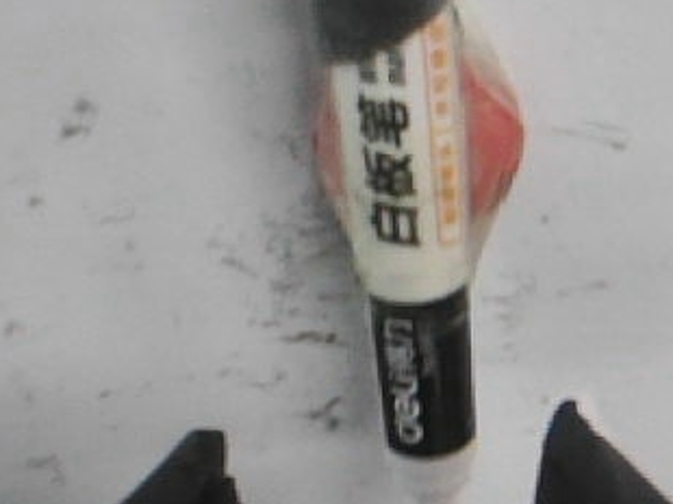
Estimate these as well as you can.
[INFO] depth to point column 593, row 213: 165 millimeters
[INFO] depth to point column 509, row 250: 169 millimeters
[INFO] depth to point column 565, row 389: 181 millimeters
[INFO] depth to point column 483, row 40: 148 millimeters
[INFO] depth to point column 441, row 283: 143 millimeters
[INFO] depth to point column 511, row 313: 174 millimeters
